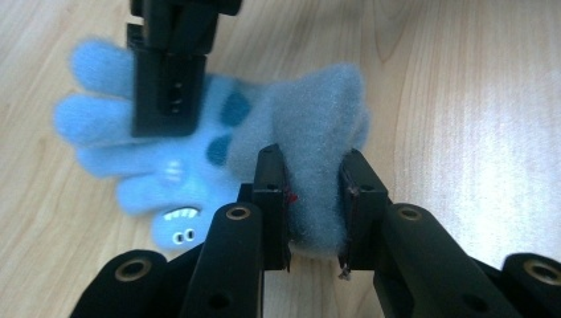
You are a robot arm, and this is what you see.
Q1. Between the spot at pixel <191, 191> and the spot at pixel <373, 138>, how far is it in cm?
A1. around 8.8 cm

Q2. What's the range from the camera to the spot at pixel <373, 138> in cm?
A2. around 13.9 cm

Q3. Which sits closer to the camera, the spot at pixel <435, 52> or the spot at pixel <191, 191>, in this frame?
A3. the spot at pixel <191, 191>

